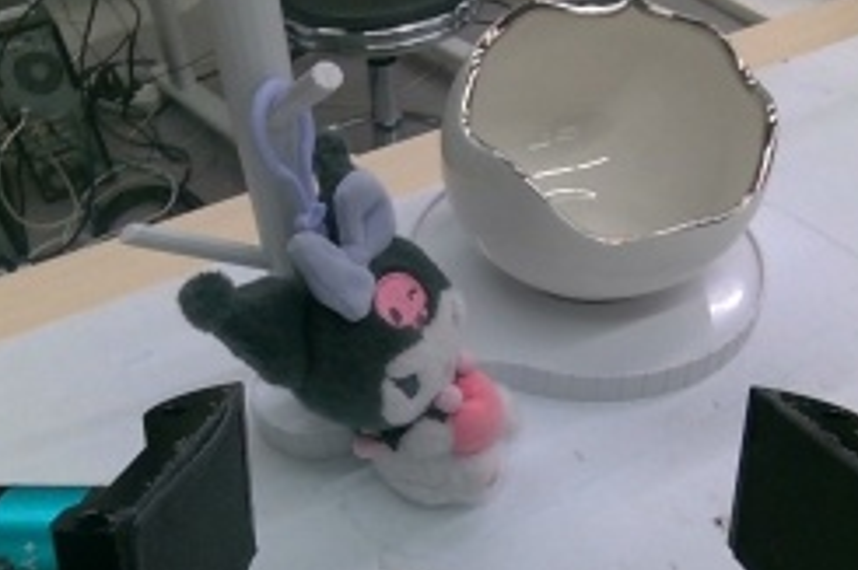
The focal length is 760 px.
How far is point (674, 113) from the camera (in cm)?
34.1
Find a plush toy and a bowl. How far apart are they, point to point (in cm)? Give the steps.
Plush toy: pixel (344, 330), depth ~ 22.3 cm
Bowl: pixel (607, 124), depth ~ 36.2 cm
Gap across the image ~ 15.7 cm
Depth gap = 36.2 - 22.3 = 13.9 cm
Straight-line distance = sqrt(gap across the image**2 + depth gap**2) = sqrt(15.7**2 + 13.9**2) = 21.0 cm
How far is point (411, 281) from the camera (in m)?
0.24
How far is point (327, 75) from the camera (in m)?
0.17
